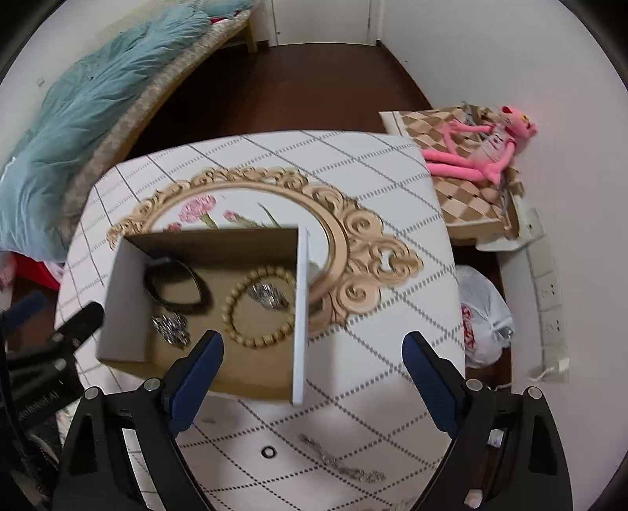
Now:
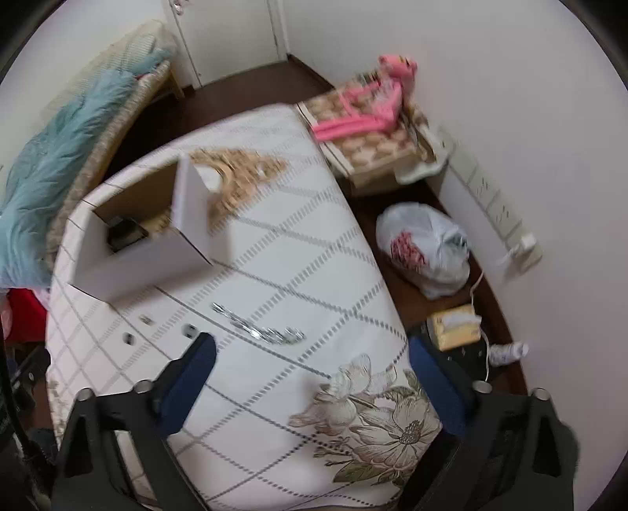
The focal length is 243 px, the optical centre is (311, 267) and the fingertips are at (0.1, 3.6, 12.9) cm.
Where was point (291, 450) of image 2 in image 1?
out of view
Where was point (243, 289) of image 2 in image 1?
[341, 428]
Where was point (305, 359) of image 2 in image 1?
[379, 492]
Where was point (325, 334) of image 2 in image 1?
[403, 478]
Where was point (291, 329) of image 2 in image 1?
[376, 472]
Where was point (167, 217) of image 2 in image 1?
[244, 287]
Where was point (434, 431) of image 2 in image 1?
out of view
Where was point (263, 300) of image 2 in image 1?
[359, 443]
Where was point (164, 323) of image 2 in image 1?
[235, 433]
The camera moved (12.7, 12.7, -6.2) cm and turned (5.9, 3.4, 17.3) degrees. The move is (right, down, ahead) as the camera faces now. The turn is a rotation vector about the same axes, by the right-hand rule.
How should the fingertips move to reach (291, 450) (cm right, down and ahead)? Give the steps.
In image 1: out of view, so can't triangulate
Depth by eye ≈ 16.2 cm
Right of the camera ≈ -1.7 cm
Down from the camera ≈ 15.4 cm
Offset = (right, down, depth) - fingertips = (-1.7, 15.4, 16.2) - (0.1, 3.6, 12.9) = (-1.8, 11.8, 3.3) cm
Between the fingers? no
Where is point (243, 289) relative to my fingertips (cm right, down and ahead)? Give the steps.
In image 1: (341, 428)
Lens distortion: too large to triangulate
Depth by eye ≈ 23.1 cm
Right of the camera ≈ -6.6 cm
Down from the camera ≈ 2.2 cm
Offset = (right, down, depth) - fingertips = (-6.6, 2.2, 23.1) - (0.1, 3.6, 12.9) = (-6.7, -1.4, 10.2) cm
Between the fingers? no
